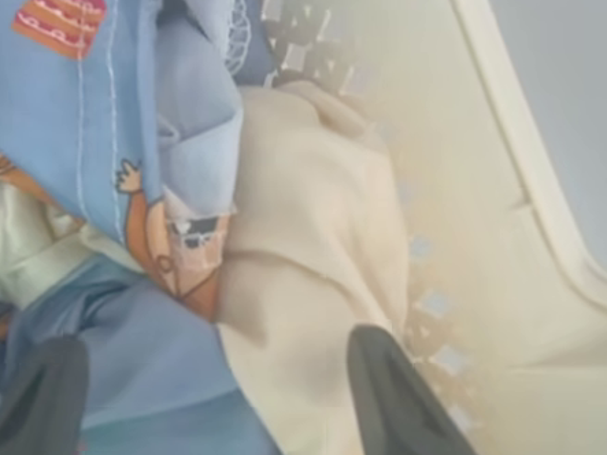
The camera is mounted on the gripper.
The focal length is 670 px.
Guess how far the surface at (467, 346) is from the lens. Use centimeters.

13.0 cm.

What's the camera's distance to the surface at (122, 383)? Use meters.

0.102 m.

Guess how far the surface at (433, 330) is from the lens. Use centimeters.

13.3 cm.

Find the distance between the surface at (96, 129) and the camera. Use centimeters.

11.6 cm.

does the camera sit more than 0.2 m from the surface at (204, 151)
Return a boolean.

False

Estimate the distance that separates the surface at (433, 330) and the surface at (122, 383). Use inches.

2.4 in.

